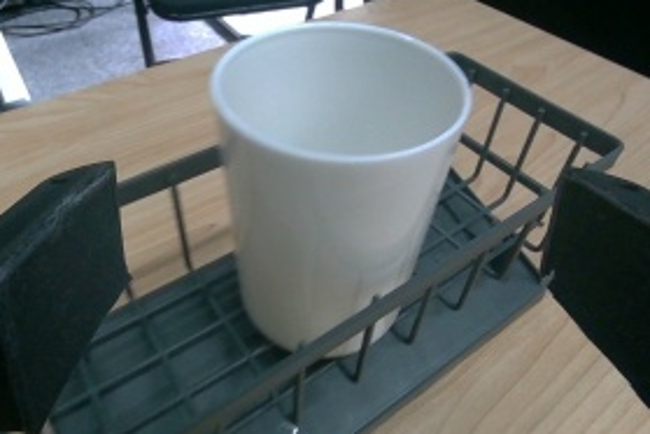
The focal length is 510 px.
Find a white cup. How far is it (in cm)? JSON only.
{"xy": [341, 176], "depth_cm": 12.1}
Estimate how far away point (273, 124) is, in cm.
18.1
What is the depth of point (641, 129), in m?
0.377
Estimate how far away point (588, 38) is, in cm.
125.4
